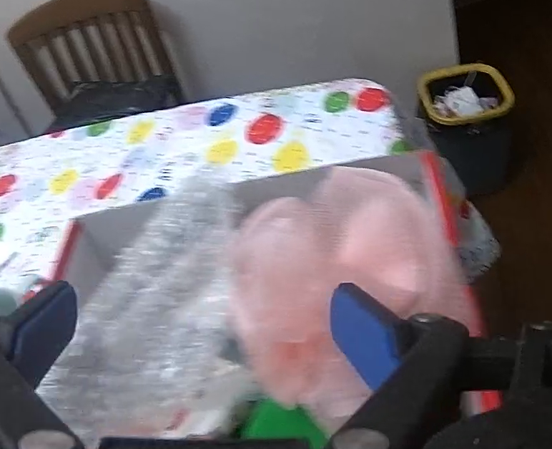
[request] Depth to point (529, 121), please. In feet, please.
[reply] 4.8 feet
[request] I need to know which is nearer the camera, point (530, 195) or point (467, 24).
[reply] point (530, 195)
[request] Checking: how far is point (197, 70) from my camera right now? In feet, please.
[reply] 4.3 feet
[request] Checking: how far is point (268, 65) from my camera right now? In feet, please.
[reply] 4.3 feet
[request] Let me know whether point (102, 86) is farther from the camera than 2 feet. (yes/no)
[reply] yes
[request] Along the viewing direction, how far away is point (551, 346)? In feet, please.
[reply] 0.3 feet
